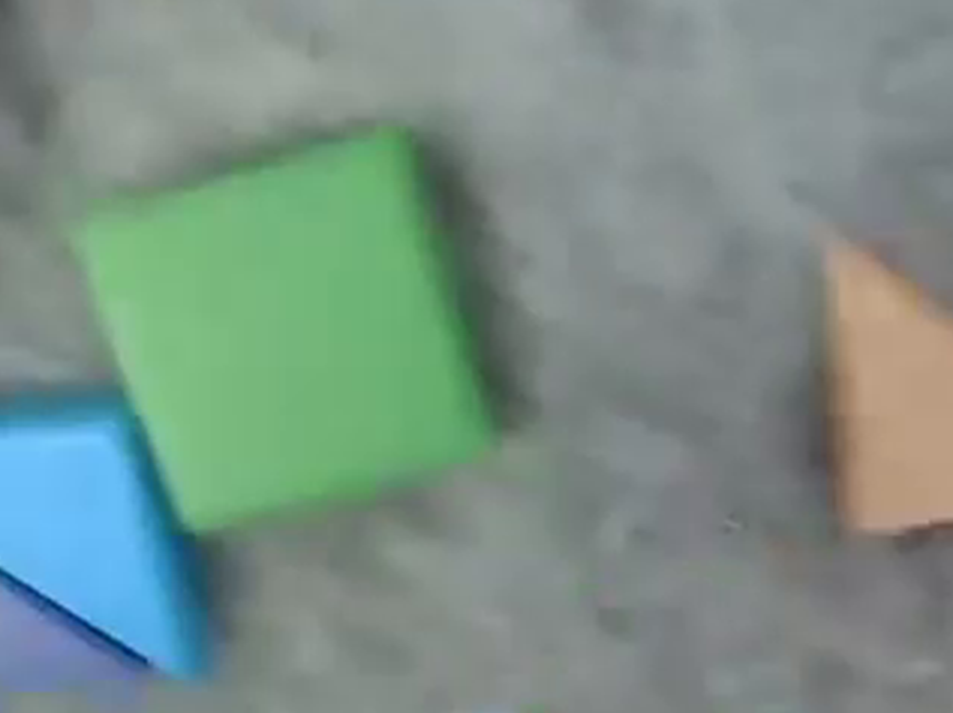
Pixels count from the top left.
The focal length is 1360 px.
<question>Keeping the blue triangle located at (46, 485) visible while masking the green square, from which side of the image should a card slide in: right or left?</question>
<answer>Right</answer>
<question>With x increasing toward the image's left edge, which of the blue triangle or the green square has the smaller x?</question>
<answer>The green square</answer>
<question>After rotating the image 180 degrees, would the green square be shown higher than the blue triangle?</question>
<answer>No</answer>
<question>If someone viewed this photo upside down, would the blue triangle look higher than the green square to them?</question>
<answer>Yes</answer>
